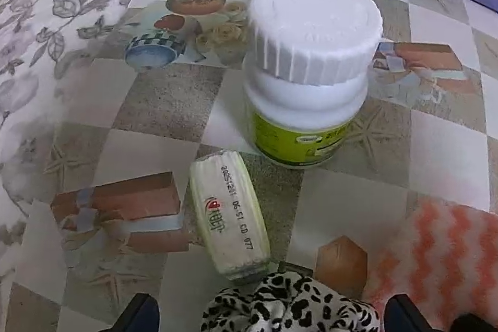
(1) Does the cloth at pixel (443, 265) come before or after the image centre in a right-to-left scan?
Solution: before
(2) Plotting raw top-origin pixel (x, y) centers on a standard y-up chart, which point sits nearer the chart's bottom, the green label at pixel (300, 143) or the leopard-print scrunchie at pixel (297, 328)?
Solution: the green label
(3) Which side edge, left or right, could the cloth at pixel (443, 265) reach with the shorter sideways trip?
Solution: right
